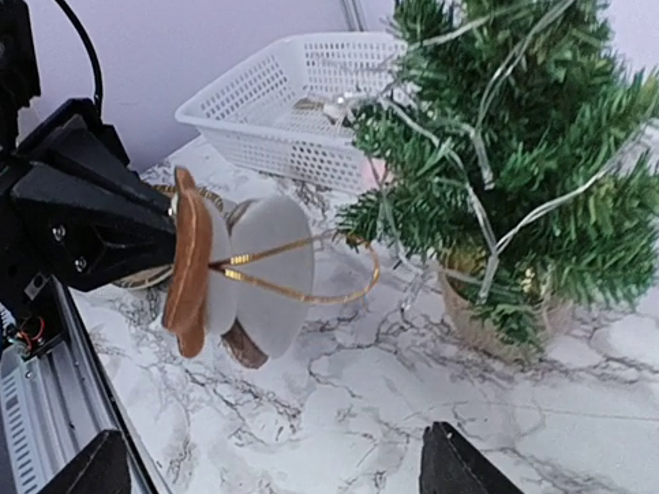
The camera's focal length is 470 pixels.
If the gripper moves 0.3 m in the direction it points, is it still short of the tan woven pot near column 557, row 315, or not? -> No.
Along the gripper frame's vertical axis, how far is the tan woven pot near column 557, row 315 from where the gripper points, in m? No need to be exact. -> 0.10 m down.
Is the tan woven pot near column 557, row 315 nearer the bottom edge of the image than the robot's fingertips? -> No.
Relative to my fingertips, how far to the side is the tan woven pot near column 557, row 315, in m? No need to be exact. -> 0.20 m right.
